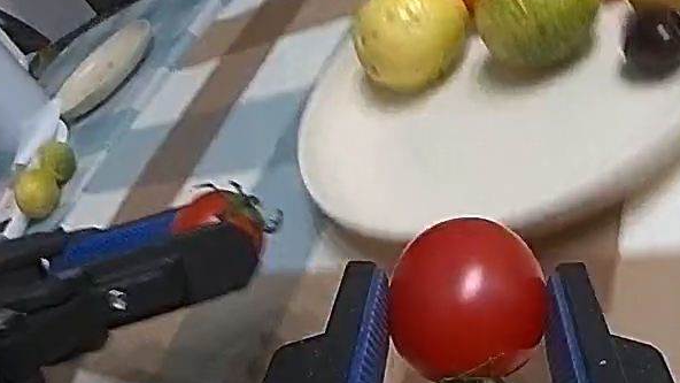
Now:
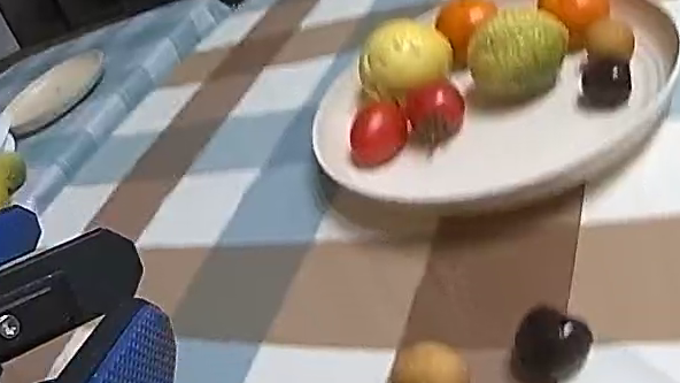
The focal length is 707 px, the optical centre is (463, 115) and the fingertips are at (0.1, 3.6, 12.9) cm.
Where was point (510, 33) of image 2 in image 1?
out of view
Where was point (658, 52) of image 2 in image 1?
out of view
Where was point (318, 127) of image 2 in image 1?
[307, 125]
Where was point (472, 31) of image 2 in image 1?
out of view
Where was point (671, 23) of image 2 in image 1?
out of view
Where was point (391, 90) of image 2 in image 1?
[392, 69]
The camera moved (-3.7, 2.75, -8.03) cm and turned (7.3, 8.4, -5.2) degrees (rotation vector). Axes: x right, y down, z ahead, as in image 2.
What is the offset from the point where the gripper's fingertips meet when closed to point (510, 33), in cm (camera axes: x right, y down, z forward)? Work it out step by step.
Match in image 1: out of view, so can't triangulate
Estimated depth ≈ 35.0 cm
Right of the camera = (x − centre x) × depth / focal length = (510 − 463) × 35.0 / 707 = 2.3 cm
Down from the camera = (y − centre y) × depth / focal length = (33 − 115) × 35.0 / 707 = -4.1 cm
Offset = (right, down, depth) − fingertips = (2.3, -4.1, 35.0) − (0.1, 3.6, 12.9) = (2.2, -7.7, 22.1) cm
Would closing now pinch that exact spot? no
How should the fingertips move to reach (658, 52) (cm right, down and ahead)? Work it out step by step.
Match in image 1: out of view, so can't triangulate
Estimated depth ≈ 35.9 cm
Right of the camera ≈ 10.2 cm
Down from the camera ≈ -3.3 cm
Offset = (right, down, depth) − fingertips = (10.2, -3.3, 35.9) − (0.1, 3.6, 12.9) = (10.1, -6.9, 23.0) cm
Would closing now pinch that exact spot? no
